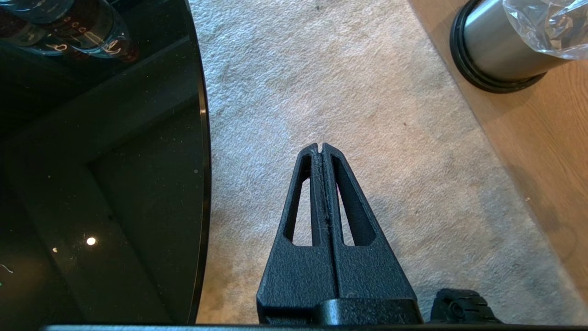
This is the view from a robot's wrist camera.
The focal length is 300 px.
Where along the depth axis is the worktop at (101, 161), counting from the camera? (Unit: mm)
214
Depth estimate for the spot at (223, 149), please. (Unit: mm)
639
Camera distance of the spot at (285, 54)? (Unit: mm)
646
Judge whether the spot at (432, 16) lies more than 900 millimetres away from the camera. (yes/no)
No
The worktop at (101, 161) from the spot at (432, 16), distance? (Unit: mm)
709
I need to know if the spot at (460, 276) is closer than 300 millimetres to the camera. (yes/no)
No
